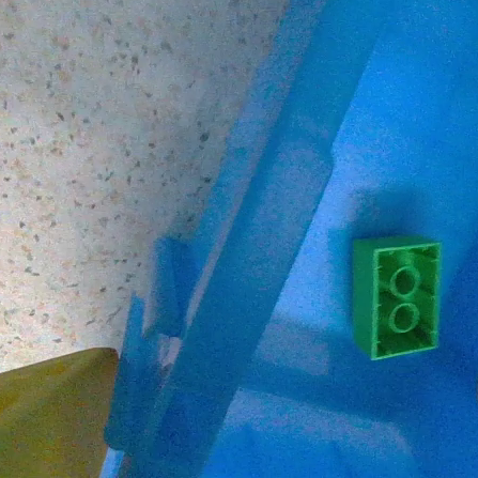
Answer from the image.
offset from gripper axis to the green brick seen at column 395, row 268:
right by 4 cm, then down by 3 cm
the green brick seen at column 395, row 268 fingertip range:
10 cm
